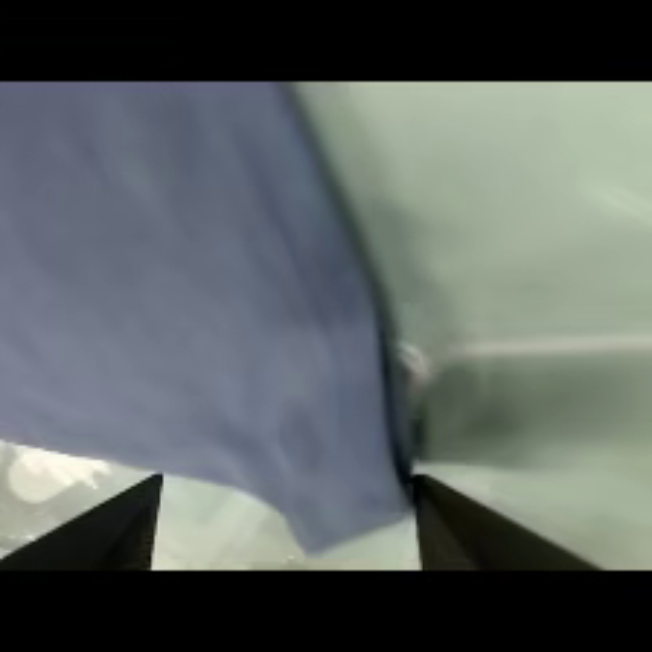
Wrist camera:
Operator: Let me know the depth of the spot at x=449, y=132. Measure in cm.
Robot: 12.3
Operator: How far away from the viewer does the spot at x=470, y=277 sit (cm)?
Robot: 14.2
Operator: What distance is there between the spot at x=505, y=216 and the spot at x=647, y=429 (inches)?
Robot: 2.3
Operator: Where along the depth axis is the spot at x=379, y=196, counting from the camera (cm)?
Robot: 14.0
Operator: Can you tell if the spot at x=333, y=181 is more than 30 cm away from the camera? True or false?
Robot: False.
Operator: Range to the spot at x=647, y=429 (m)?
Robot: 0.144
